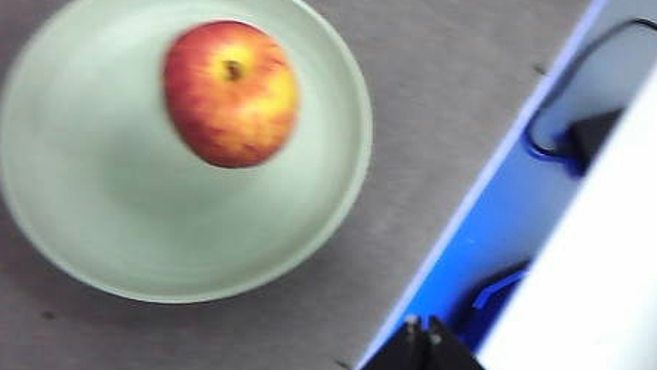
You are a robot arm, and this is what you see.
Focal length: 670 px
To photograph it on a seamless paper sweep, which of the green plate located at <150, 224> or the apple would need the longer sheet? Answer in JSON.
Answer:
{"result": "the green plate"}
Would a photo of the apple taken from the same distance as one of the green plate located at <150, 224> show it larger? Answer in JSON.
Answer:
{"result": "no"}
